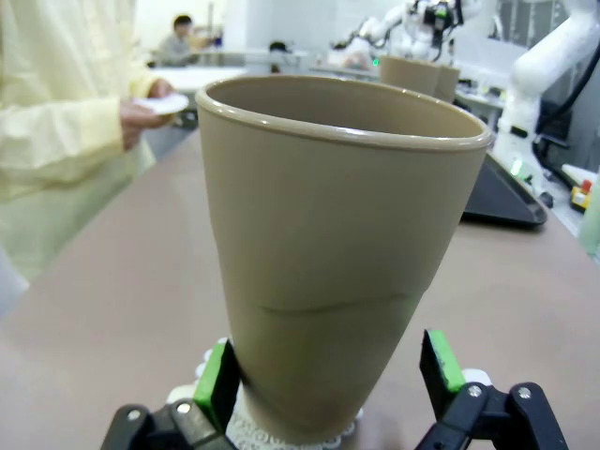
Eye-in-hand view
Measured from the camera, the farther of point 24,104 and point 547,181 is point 547,181.
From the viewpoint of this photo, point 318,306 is 77 millimetres away.
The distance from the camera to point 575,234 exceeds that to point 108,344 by 492 millimetres.
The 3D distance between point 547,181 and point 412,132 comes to 1239 millimetres.
